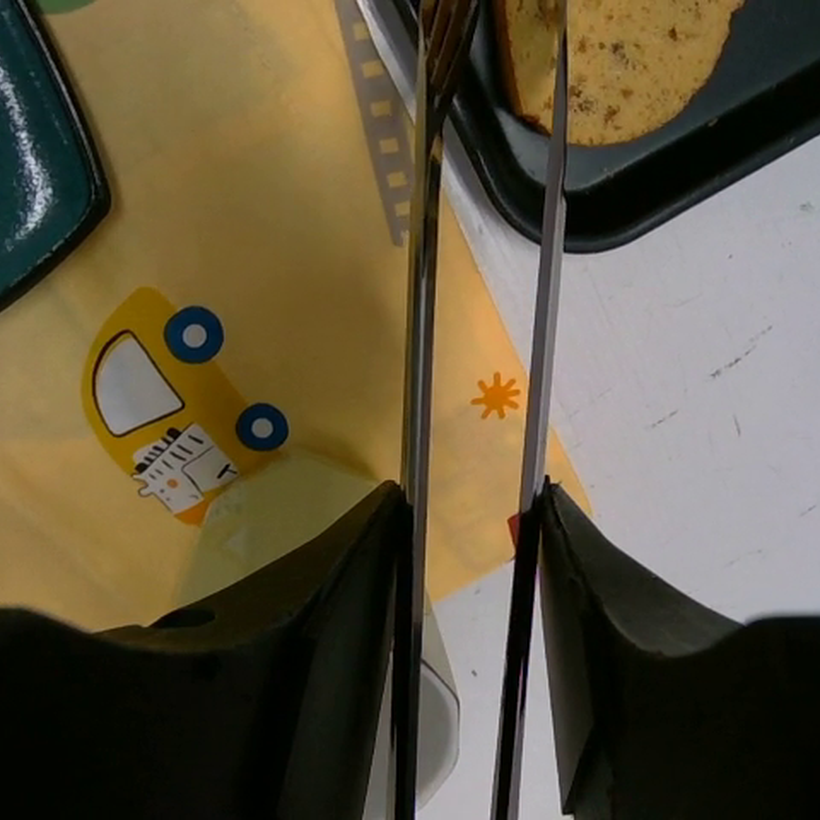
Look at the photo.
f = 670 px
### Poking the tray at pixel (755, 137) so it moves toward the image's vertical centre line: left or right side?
right

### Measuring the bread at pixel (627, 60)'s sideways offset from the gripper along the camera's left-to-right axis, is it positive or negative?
positive

